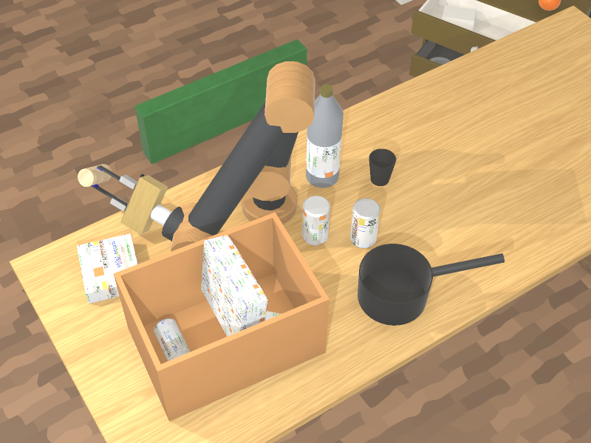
With the gripper opened to 0.1 meters, will the can at (365, 223) fit between the fingers? Yes or no?
Yes.
Measure how far the box at (103, 265) and the can at (365, 223) are from each other. Give it in metres. Answer in a sentence.
The distance of the box at (103, 265) from the can at (365, 223) is about 0.63 meters.
